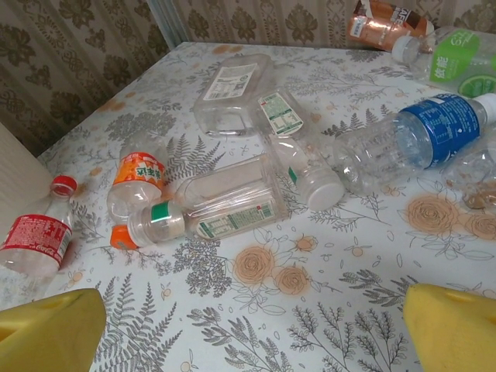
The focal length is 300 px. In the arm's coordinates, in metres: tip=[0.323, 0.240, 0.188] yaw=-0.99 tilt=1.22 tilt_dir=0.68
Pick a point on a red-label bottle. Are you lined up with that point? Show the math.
Red-label bottle: pixel (35, 240)
Where the gripper would land if it went straight down: below the image
Offset right in the image ≈ -0.277 m
Offset up in the image ≈ 0.148 m
Image right, in the arm's axes = (cos(yaw), sin(yaw)) = (cos(-0.99), sin(-0.99)) = (0.549, -0.836)
Image up, in the arm's axes = (-sin(yaw), cos(yaw)) = (0.836, 0.549)
Move = offset right · image right + offset up · image up = -0.277 · (0.549, -0.836) + 0.148 · (0.836, 0.549) = (-0.028, 0.313) m
New position = tip + move = (0.323, 0.240) + (-0.028, 0.313) = (0.295, 0.553) m
Distance to move = √((-0.028)² + 0.313²) = 0.314 m
Lined up (within 0.02 m)? 0.314 ≥ 0.02, so no
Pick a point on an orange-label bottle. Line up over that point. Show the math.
Orange-label bottle: pixel (139, 174)
Where the gripper would land if it went straight down: below the image
Offset right in the image ≈ -0.167 m
Offset up in the image ≈ 0.220 m
Image right, in the arm's axes = (cos(yaw), sin(yaw)) = (cos(-0.99), sin(-0.99)) = (0.549, -0.836)
Image up, in the arm's axes = (-sin(yaw), cos(yaw)) = (0.836, 0.549)
Move = offset right · image right + offset up · image up = -0.167 · (0.549, -0.836) + 0.220 · (0.836, 0.549) = (0.092, 0.260) m
New position = tip + move = (0.323, 0.240) + (0.092, 0.260) = (0.415, 0.500) m
Distance to move = √(0.092² + 0.260²) = 0.276 m
Already lined up (within 0.02 m)? 0.276 ≥ 0.02, so no
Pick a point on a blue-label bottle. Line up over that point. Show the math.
Blue-label bottle: pixel (435, 132)
Where the gripper would land if it went straight down: below the image
Offset right in the image ≈ 0.140 m
Offset up in the image ≈ 0.177 m
Image right, in the arm's axes = (cos(yaw), sin(yaw)) = (cos(-0.99), sin(-0.99)) = (0.549, -0.836)
Image up, in the arm's axes = (-sin(yaw), cos(yaw)) = (0.836, 0.549)
Move = offset right · image right + offset up · image up = 0.140 · (0.549, -0.836) + 0.177 · (0.836, 0.549) = (0.225, -0.020) m
New position = tip + move = (0.323, 0.240) + (0.225, -0.020) = (0.548, 0.220) m
Distance to move = √(0.225² + (-0.020)²) = 0.226 m
Already lined up (within 0.02 m)? 0.226 ≥ 0.02, so no
